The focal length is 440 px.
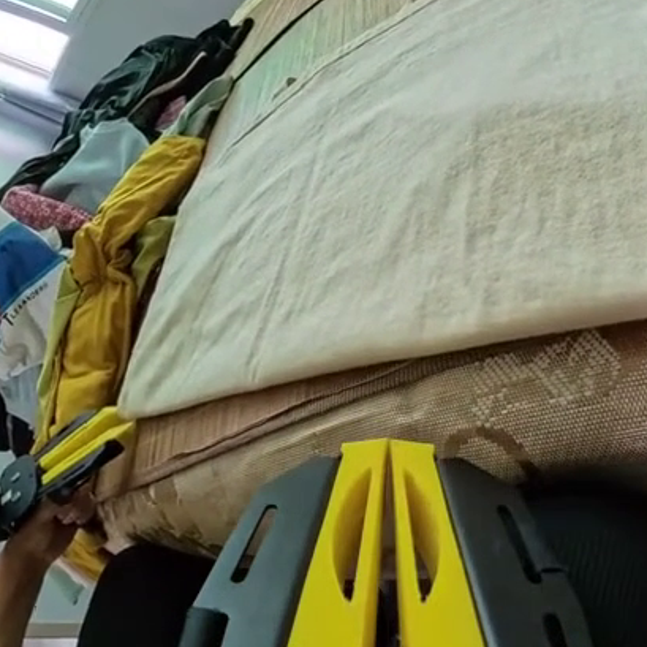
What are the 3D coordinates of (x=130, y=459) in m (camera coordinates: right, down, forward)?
(-0.260, 0.164, 0.540)

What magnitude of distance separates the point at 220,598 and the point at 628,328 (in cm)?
17.6

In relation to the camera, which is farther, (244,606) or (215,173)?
(215,173)

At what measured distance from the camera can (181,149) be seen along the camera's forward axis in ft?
2.820

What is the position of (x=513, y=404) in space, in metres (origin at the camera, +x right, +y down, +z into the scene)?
(0.085, 0.033, 0.184)

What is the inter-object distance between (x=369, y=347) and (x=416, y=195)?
10.2cm

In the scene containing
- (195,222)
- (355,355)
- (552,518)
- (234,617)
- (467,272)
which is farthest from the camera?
(195,222)

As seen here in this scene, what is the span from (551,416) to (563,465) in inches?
0.96

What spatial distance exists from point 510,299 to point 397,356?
0.068 metres

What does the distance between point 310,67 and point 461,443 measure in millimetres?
604

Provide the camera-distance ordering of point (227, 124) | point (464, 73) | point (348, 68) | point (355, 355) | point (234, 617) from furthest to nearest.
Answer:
point (227, 124) → point (348, 68) → point (464, 73) → point (355, 355) → point (234, 617)

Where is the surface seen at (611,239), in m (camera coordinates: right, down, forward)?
(0.113, -0.041, 0.157)

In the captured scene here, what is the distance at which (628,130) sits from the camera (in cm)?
16.7

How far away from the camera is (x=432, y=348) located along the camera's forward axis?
0.212 m

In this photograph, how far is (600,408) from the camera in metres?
0.157

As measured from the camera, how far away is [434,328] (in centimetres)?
21.4

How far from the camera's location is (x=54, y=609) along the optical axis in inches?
72.78

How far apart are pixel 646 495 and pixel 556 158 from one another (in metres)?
0.168

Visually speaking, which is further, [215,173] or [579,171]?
[215,173]

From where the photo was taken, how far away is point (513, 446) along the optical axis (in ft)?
0.608

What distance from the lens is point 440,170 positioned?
265 millimetres

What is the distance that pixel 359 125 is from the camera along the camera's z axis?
0.393 m
